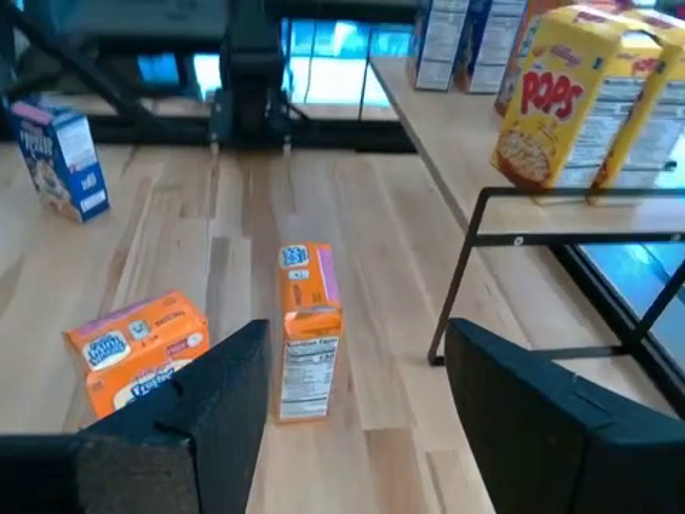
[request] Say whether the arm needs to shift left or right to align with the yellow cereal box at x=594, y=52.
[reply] right
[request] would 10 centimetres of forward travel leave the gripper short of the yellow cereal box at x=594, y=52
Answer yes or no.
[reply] yes
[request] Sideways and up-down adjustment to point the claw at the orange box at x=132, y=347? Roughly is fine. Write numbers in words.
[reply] twelve centimetres to the left, eight centimetres down
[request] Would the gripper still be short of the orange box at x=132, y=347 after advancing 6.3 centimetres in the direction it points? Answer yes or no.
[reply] yes
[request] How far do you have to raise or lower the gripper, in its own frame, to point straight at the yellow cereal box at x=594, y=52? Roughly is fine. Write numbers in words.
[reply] eight centimetres up
